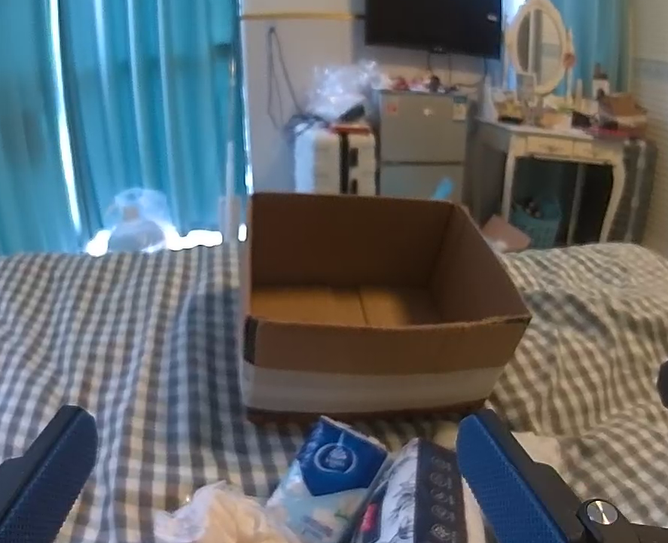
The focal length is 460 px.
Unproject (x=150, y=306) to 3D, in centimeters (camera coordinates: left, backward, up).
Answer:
(19.0, -45.7, -3.7)

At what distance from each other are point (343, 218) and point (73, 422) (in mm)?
377

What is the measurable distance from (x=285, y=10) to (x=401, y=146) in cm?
81.7

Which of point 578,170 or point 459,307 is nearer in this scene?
point 459,307

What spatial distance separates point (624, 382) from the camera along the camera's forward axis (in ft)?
1.315

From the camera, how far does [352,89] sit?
1802mm

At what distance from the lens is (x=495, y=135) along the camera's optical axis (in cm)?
196.2

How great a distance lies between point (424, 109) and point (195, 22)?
43.55 inches

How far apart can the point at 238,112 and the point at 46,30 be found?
40.11 inches

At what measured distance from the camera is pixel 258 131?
6.767 feet

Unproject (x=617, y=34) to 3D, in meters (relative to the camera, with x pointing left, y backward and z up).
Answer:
(-1.664, -2.043, 1.339)

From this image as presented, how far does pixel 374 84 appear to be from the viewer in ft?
5.960

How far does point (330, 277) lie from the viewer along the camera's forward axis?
48.7 cm

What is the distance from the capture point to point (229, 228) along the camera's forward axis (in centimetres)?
213.3

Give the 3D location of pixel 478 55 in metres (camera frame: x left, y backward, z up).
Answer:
(-0.729, -2.020, 1.042)

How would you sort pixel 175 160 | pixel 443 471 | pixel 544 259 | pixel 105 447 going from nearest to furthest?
pixel 443 471, pixel 105 447, pixel 544 259, pixel 175 160

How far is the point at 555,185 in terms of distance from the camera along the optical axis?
2.296 meters

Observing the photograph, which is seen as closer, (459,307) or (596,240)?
(459,307)

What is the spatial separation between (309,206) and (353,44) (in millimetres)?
1807

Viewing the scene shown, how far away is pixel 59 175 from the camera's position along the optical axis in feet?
6.018

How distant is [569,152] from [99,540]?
2.193 meters

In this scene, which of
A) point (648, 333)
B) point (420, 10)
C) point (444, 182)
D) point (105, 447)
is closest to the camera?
point (105, 447)

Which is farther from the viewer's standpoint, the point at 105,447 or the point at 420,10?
the point at 420,10
